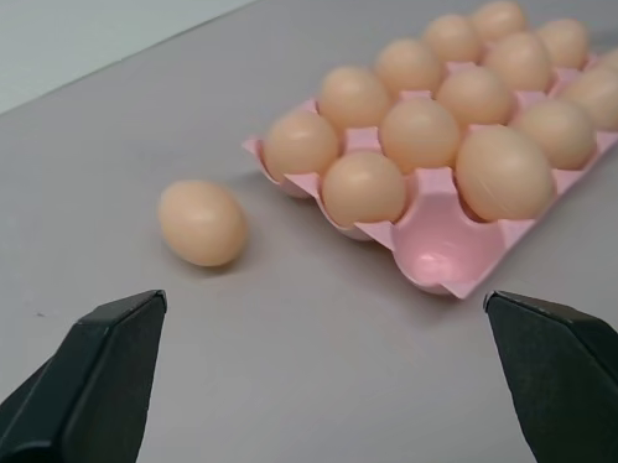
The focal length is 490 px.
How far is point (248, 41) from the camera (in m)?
0.359
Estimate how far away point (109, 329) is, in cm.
7.4
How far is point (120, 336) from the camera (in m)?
0.076
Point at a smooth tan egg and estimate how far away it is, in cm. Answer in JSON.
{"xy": [363, 188], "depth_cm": 21.4}
